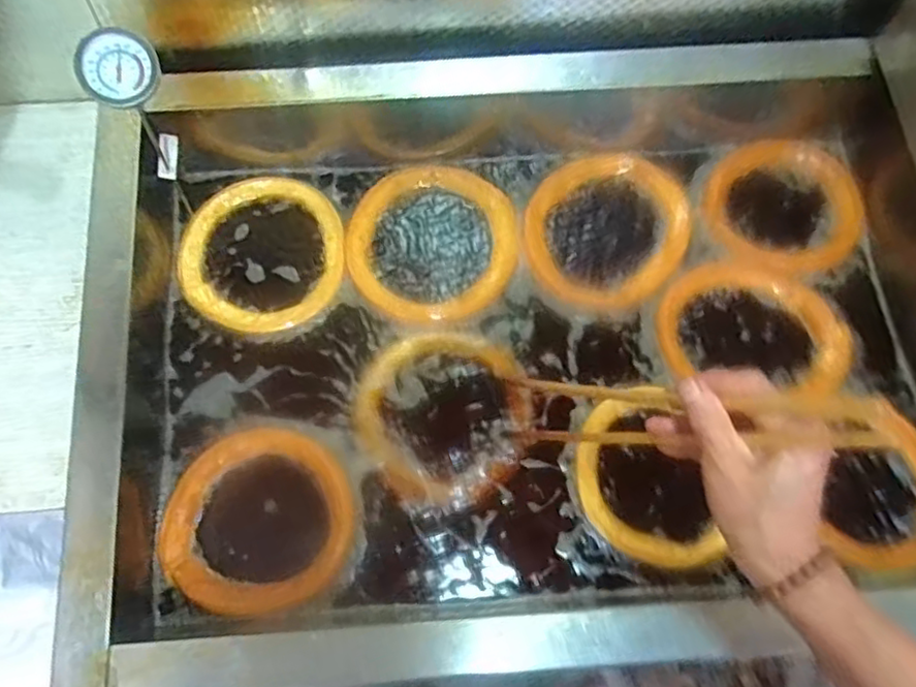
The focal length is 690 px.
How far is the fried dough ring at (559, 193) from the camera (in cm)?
71.7
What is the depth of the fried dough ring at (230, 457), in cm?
62.5
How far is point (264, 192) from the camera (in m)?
0.71
